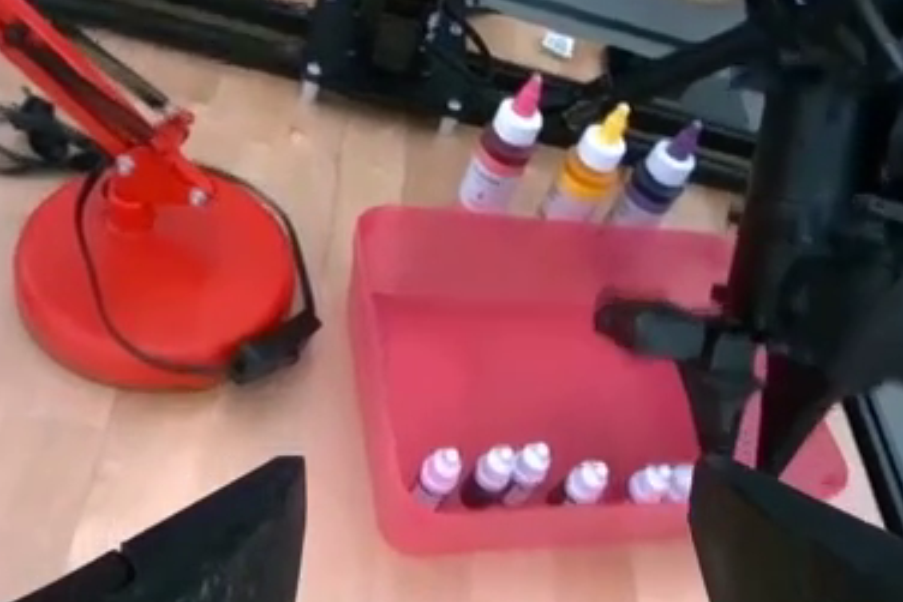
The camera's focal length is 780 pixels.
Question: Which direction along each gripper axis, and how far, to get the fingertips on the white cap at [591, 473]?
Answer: 7.2 cm to the right, 14.1 cm down, 25.6 cm forward

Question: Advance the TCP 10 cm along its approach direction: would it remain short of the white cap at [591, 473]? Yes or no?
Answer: yes

